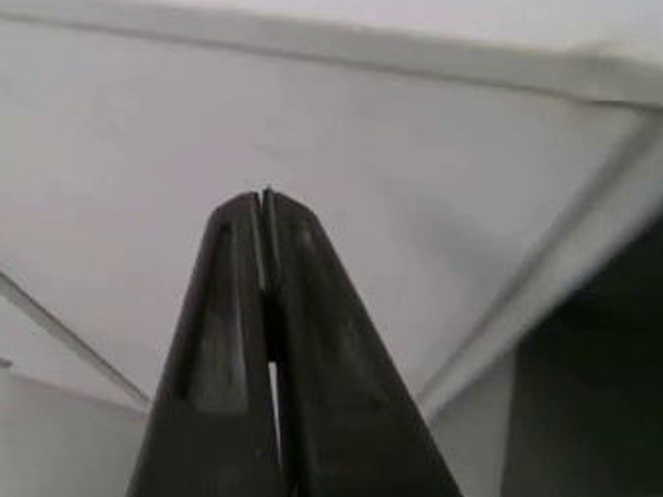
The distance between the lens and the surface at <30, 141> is 8.5 in.
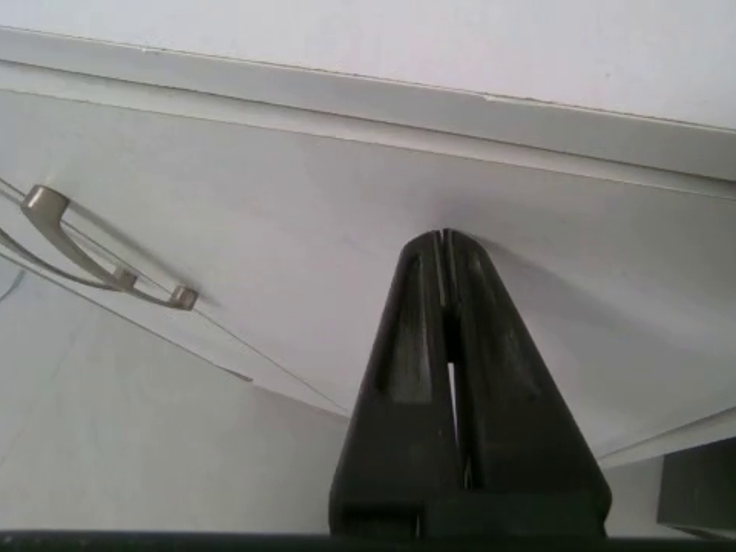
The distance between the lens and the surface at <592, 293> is 5.3 in.
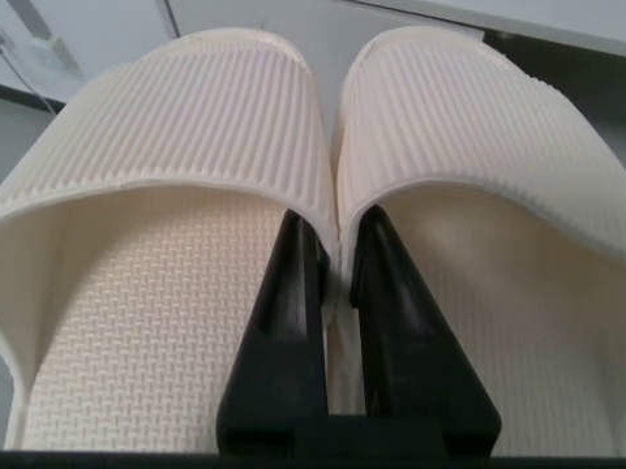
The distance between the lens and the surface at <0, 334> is 4.7 in.
